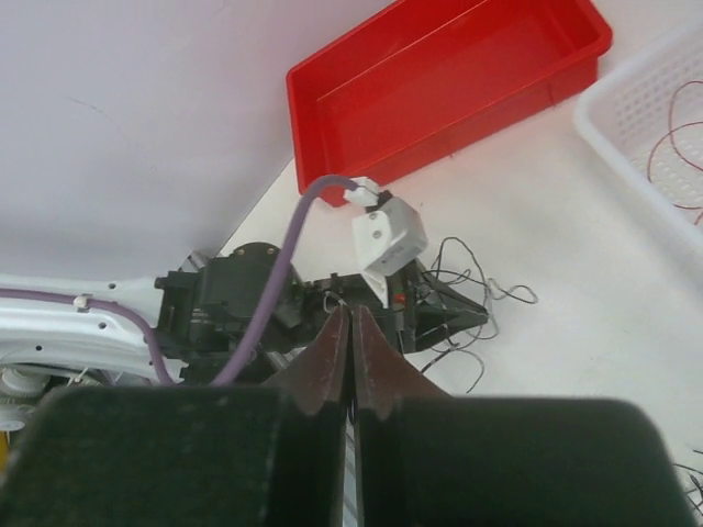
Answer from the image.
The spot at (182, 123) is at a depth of 0.704m.
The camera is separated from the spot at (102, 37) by 0.579m.
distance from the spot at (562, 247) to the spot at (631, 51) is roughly 0.282m
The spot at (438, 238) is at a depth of 0.584m.
